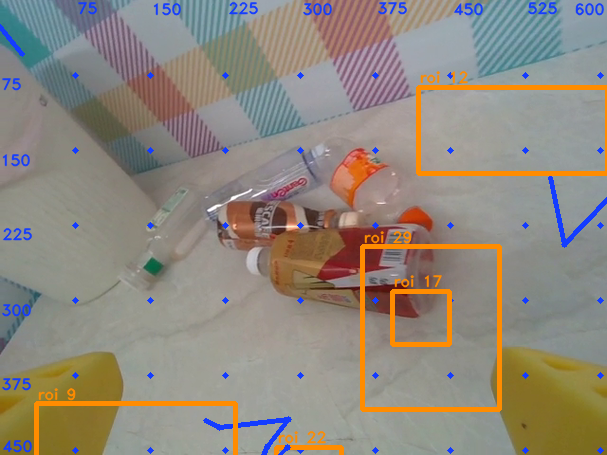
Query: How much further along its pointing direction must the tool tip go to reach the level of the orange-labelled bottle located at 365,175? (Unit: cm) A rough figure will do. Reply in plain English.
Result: The forward offset of the orange-labelled bottle located at 365,175 from the gripper's fingertips along the tool axis is 29 centimeters.
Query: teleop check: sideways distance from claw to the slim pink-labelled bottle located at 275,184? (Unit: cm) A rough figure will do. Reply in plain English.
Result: Laterally, the slim pink-labelled bottle located at 275,184 lies away from the gripper tips by 3 centimeters left.
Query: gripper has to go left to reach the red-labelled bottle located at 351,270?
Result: no
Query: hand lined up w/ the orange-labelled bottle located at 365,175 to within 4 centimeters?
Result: no
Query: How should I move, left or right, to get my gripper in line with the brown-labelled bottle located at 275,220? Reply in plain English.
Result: Measured against the claw, the brown-labelled bottle located at 275,220 lies left.
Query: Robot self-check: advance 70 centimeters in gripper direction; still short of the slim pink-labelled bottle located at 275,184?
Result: no
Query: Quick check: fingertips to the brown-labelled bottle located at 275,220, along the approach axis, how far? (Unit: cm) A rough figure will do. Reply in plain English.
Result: Looking down the gripper's axis, the fingertips are behind the brown-labelled bottle located at 275,220 by 29 centimeters.
